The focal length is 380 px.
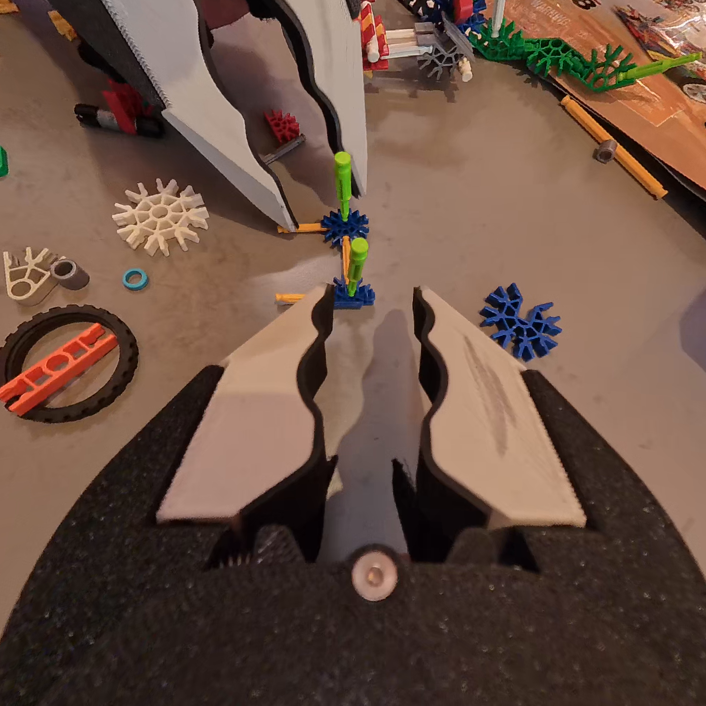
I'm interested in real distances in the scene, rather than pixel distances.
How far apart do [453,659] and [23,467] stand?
0.159 m

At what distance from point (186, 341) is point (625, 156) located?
26.1 centimetres

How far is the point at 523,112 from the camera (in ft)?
0.733

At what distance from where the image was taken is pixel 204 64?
12.7 centimetres

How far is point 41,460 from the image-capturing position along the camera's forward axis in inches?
5.69

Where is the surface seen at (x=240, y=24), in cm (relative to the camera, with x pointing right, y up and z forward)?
(-6.7, 19.8, 22.3)

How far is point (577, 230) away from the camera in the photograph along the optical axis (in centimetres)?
19.9

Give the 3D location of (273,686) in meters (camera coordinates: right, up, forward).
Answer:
(-0.008, -0.036, 0.045)

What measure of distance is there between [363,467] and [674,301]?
7.23 inches

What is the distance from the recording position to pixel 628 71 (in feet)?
0.653

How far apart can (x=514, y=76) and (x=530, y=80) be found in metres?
0.011

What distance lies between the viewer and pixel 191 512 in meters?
0.066

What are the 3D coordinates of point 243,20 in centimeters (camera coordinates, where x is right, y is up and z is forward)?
(-6.5, 20.2, 22.4)

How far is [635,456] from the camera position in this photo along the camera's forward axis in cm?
16.3

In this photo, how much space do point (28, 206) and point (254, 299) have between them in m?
0.107

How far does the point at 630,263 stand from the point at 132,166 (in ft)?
0.849

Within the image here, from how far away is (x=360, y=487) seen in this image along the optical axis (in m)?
0.150

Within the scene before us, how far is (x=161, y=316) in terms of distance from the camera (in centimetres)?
16.5
